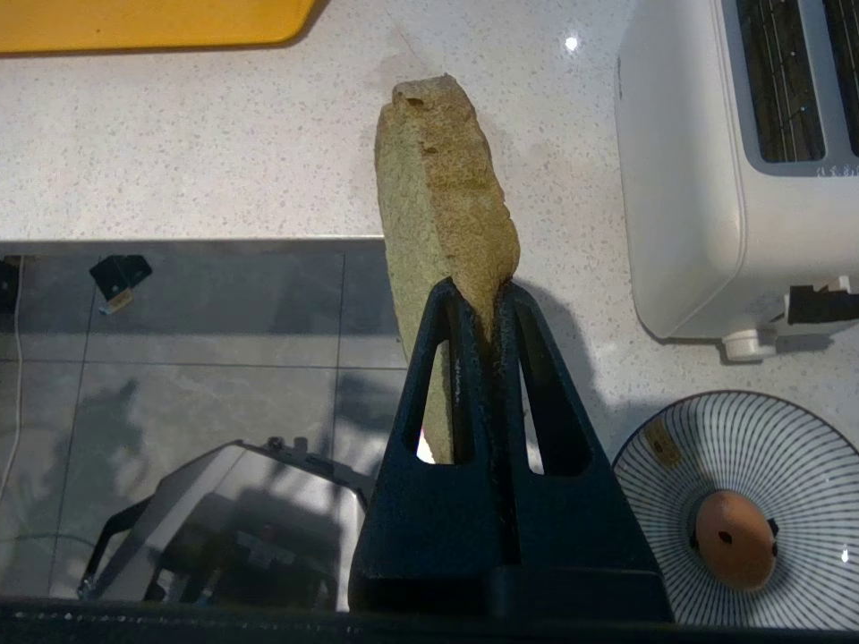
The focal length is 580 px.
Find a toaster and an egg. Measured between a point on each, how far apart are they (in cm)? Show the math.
Toaster: pixel (803, 195), depth: about 26.6 cm
Egg: pixel (732, 529), depth: about 34.6 cm
Difference in the image plane: about 18.3 cm
Depth difference = 34.6 - 26.6 = 8.0 cm
Total distance = sqrt(difference in the image plane^2 + depth difference^2) = sqrt(18.3^2 + 8.0^2) = 20.0 cm
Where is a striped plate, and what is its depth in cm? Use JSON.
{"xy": [740, 441], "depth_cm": 39.0}
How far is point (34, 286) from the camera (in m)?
1.367
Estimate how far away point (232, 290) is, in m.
1.332
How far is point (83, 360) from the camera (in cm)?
131.9
